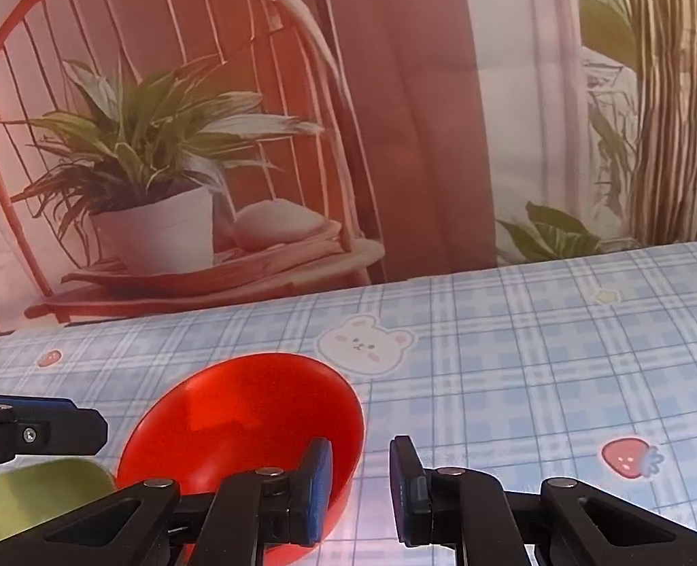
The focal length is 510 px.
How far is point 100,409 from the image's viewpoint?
329 mm

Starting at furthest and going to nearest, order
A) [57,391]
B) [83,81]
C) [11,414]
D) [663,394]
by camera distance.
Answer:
[83,81]
[57,391]
[663,394]
[11,414]

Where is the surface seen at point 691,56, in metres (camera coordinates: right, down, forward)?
(0.299, -0.209, 0.342)

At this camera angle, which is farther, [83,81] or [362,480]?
[83,81]

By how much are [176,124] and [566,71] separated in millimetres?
346

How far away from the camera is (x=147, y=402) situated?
1.064 ft

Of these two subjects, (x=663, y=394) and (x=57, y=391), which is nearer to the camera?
(x=663, y=394)

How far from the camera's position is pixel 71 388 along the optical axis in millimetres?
358

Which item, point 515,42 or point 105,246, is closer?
point 515,42

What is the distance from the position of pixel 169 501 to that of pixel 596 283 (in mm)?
319

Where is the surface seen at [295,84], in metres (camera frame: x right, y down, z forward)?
(-0.046, -0.170, 0.411)

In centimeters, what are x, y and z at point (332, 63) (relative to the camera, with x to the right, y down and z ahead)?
(-1.4, -18.4, 39.8)

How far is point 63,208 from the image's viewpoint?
0.490 meters

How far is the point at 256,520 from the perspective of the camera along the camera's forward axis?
7.5 cm

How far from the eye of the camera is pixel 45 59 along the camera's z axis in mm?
392

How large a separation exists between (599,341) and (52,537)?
0.289 m

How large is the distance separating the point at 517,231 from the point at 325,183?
0.625ft

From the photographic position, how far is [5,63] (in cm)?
39.2

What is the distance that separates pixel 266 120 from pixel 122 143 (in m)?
0.146

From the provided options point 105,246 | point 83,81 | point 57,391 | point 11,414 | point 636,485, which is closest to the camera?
point 11,414

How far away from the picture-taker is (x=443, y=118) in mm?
423

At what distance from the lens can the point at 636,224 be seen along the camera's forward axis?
0.451 metres

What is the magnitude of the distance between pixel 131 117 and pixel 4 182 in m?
0.195
